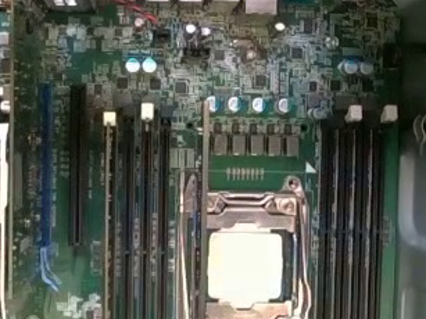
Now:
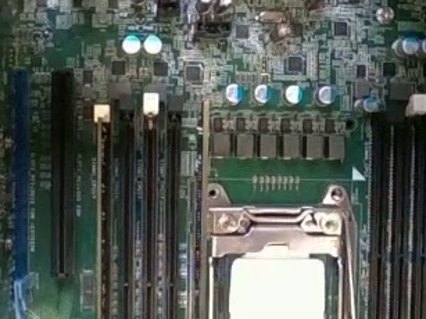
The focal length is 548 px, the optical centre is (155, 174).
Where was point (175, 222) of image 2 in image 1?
[165, 204]
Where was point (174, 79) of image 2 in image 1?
[165, 92]
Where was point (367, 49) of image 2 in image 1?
[317, 69]
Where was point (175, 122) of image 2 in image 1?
[166, 126]
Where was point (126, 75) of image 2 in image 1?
[128, 88]
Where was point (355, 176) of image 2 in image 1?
[308, 169]
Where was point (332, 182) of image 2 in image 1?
[289, 173]
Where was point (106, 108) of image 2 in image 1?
[113, 115]
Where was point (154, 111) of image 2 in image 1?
[150, 117]
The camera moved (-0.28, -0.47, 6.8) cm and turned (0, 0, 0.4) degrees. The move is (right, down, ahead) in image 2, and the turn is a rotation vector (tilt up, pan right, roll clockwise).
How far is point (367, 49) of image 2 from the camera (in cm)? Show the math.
Same point in image 1: (317, 69)
Lens distortion: small
With the camera's turn undone = (317, 69) rotated by (0, 0, -0.4) degrees = (316, 68)
Parallax in x = 316 − 367 = -51 px
Pixels from centre = 316 − 155 = 161 px
Depth = (focal length × move right − pixels from centre × move ahead) / parallax = (548 × (-0.28) − 161 × 6.8) / (-51) = (-153.44 − 1094.8) / (-51) = -1248.24 / (-51) = 24.5 cm
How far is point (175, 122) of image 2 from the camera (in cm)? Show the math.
Same point in image 1: (166, 126)
Lens distortion: small
With the camera's turn undone = (166, 126) rotated by (0, 0, -0.4) degrees = (166, 126)
Parallax in x = 166 − 175 = -9 px, too small to triangulate
Estimated depth ≈ 23.7 cm
